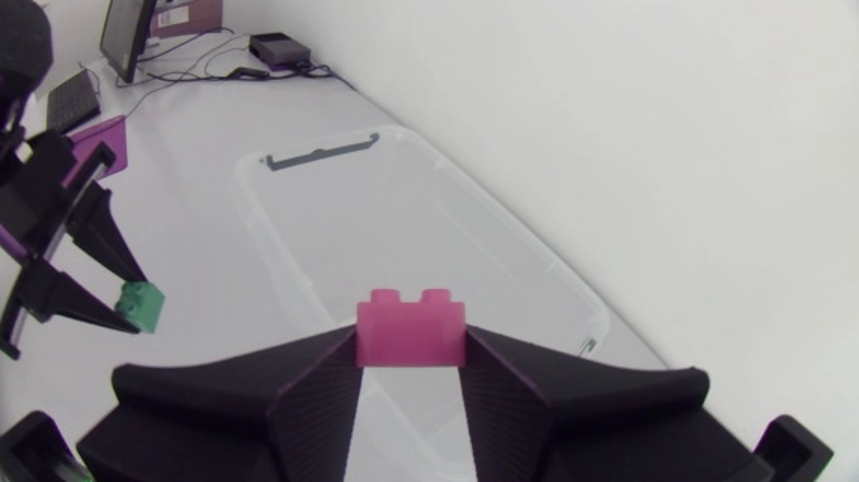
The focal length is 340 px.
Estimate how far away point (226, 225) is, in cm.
41.8
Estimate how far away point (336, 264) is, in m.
0.422
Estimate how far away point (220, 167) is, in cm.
49.3
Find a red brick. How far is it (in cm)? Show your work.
Position in the image: (410, 323)
Edge pixels: (356, 328), (464, 328)
Apparent size = 464 - 356 = 108 px
True size ≈ 3.2 cm
Depth = focal length * true size / apparent size = 340 * 3.2 / 108 = 10.1 cm
